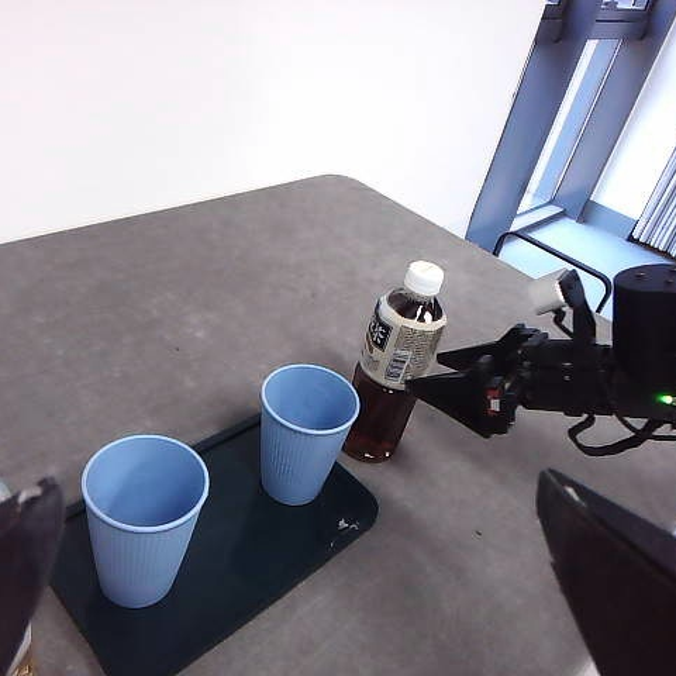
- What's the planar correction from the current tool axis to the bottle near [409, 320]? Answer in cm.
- 9.0 cm right / 10.4 cm down
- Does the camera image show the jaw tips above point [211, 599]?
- yes
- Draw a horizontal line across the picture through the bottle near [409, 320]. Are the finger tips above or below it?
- below
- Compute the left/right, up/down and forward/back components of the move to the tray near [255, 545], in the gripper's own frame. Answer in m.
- 0.040 m left / 0.279 m down / 0.337 m forward
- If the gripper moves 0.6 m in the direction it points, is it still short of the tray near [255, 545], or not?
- no
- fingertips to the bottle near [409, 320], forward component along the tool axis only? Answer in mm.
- 408 mm
